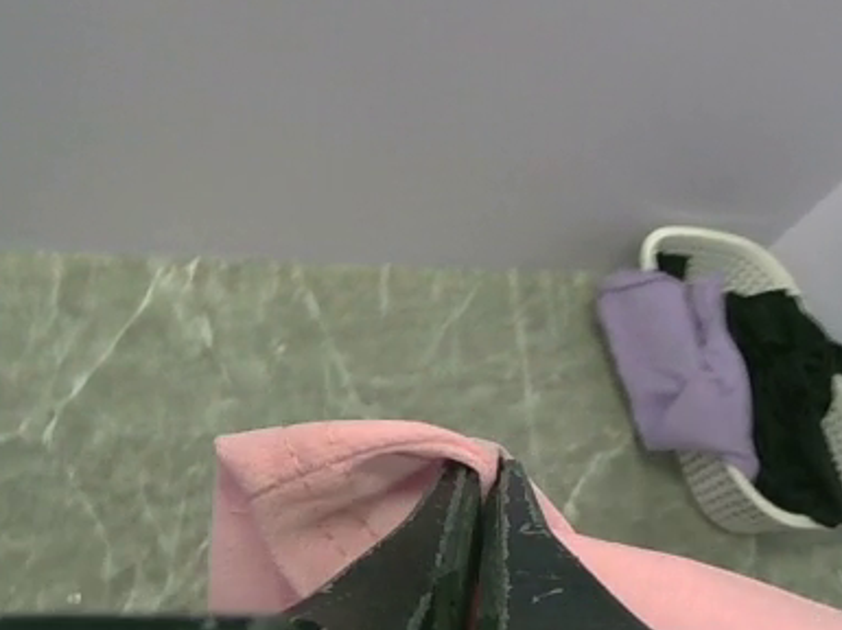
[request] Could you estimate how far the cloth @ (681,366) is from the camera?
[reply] 83.2 cm
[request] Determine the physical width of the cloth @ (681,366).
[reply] 11.6 cm
